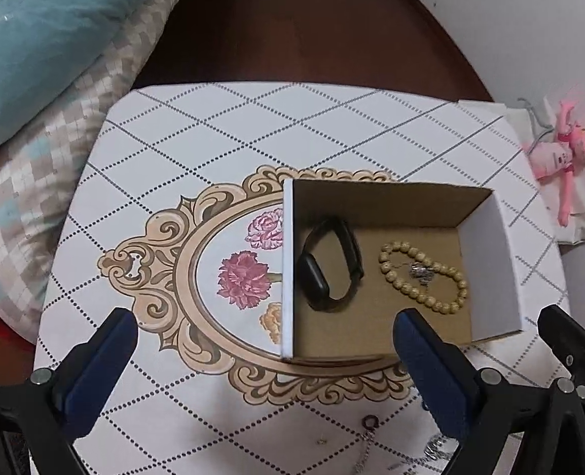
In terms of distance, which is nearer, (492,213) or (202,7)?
(492,213)

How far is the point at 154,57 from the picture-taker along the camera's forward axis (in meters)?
1.02

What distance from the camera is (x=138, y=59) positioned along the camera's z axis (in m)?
0.41

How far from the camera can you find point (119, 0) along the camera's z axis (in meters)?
0.31

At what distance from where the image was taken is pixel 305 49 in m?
1.08

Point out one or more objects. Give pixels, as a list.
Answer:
- bed [8,53]
- thin chain [355,468]

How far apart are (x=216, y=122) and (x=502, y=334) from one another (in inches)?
13.58

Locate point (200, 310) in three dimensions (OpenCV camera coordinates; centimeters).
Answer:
(-7.3, 6.0, 24.1)

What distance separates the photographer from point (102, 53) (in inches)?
13.95

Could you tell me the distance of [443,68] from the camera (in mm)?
1122

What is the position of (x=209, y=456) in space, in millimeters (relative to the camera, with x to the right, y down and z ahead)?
(-60, 174, 194)

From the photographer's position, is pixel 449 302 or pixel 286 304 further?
pixel 449 302

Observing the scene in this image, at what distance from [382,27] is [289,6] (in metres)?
0.47

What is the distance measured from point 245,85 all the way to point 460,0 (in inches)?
51.74

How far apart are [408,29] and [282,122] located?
141.8 cm

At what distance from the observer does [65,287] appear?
233 millimetres

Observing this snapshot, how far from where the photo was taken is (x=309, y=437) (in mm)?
207
